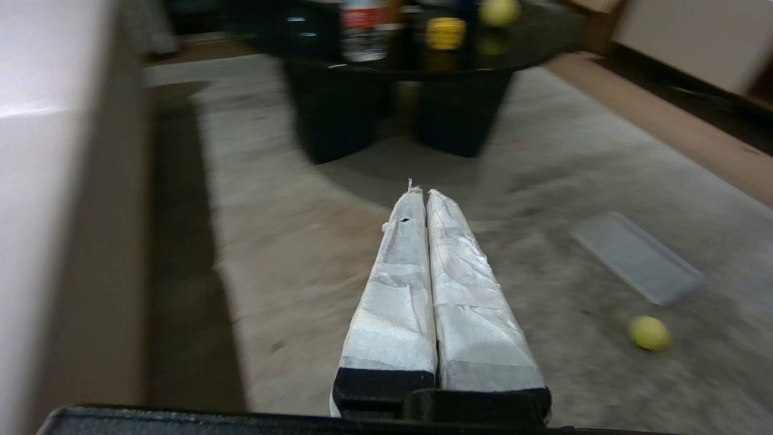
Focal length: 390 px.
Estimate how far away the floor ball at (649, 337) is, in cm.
79.1
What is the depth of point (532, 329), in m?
0.84
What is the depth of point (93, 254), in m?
0.50
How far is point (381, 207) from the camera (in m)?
1.09
